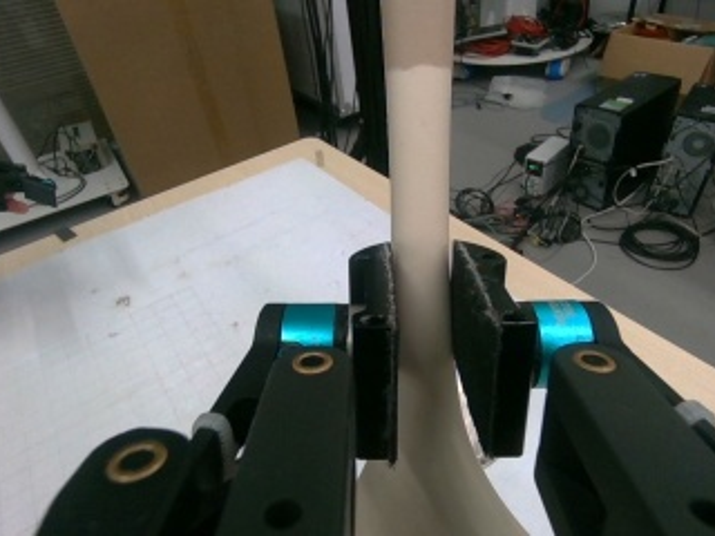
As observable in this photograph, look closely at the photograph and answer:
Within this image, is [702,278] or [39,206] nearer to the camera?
[702,278]

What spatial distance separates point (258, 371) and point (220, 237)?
23.96 inches

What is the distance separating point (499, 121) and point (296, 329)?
8.166 ft

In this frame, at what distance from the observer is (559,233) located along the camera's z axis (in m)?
1.583

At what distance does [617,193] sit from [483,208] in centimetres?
45.5

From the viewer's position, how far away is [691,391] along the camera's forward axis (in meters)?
0.393

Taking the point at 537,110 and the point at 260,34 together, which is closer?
the point at 260,34

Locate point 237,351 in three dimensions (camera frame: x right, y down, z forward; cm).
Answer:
(-11.9, 8.4, 49.1)

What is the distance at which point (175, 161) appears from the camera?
2.025m

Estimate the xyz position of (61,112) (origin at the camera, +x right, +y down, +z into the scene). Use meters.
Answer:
(-1.365, -0.718, 2.269)

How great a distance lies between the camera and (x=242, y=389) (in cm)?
7.4

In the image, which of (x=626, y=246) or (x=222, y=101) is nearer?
(x=626, y=246)

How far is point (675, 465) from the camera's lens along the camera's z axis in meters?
0.048

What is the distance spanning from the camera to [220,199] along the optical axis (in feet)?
2.430

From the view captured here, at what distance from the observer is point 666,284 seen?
136.5 centimetres

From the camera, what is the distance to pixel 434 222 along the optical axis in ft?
0.338

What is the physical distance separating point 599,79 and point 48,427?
9.253 feet

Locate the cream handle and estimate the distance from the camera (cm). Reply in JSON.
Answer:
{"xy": [423, 135], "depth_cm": 9.6}
